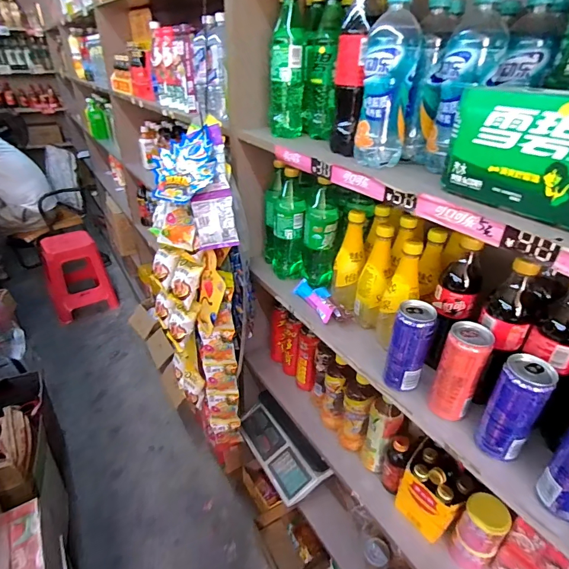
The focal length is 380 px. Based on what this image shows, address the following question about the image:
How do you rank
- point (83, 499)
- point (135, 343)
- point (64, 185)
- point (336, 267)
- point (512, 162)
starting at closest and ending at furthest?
1. point (512, 162)
2. point (336, 267)
3. point (83, 499)
4. point (135, 343)
5. point (64, 185)

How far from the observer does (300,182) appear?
0.883 metres

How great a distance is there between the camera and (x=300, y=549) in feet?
4.082

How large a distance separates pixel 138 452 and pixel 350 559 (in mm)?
995

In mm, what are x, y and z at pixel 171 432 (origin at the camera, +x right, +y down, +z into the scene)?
(-495, 648, 1649)

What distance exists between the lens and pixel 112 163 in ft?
7.905

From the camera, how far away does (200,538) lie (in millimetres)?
1374

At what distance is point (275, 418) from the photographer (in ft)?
3.930

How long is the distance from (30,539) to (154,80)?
1.362 m

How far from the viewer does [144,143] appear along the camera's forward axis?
156.3 centimetres

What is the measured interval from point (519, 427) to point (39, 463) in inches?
51.79

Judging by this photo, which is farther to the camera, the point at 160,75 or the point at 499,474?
the point at 160,75

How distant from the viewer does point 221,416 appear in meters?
1.077

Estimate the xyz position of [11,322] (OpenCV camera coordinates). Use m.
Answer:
(-1.249, 0.172, 1.722)

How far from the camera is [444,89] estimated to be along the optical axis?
511 millimetres

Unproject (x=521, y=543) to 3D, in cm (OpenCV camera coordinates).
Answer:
(38.1, 41.8, 60.6)

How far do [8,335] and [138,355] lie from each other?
0.595 metres

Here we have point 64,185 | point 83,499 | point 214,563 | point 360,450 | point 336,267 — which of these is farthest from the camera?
point 64,185

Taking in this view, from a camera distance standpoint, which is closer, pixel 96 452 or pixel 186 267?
pixel 186 267

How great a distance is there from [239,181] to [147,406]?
1360 millimetres

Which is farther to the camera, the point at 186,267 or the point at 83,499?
the point at 83,499

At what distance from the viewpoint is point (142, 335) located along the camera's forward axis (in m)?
2.021

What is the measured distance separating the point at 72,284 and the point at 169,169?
1.730m
